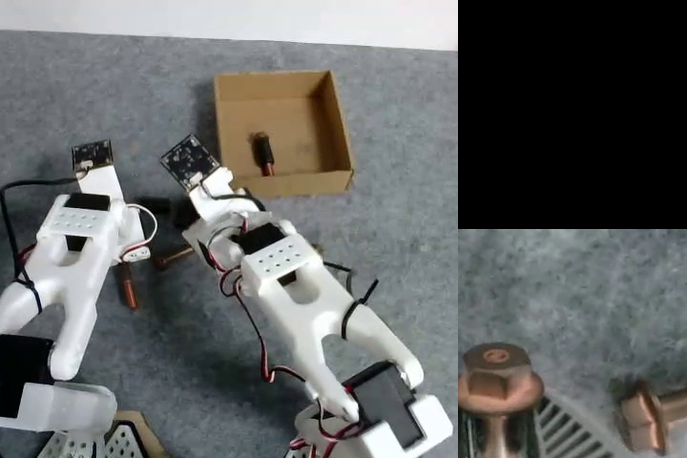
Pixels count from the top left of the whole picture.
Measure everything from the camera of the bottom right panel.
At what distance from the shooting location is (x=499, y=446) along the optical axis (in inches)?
4.39

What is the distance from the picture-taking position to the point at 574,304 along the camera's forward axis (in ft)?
0.433

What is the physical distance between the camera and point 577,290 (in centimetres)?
13.1

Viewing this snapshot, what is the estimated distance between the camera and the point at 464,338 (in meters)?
0.131

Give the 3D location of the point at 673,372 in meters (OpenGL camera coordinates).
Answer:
(0.027, -0.008, -0.142)

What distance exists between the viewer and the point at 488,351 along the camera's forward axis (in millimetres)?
114

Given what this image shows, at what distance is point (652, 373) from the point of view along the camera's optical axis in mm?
142

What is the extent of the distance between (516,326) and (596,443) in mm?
44

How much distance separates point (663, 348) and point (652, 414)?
0.019m

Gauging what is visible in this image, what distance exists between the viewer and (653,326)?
13.7 cm

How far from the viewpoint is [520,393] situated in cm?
10.8

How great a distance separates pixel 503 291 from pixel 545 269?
0.040ft

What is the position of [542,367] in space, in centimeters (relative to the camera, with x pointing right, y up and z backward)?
(-0.8, -0.7, -13.7)

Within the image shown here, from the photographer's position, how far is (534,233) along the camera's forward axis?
0.124 m

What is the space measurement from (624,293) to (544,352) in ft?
0.087

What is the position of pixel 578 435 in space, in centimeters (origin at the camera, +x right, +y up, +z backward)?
(0.1, -1.9, -10.3)
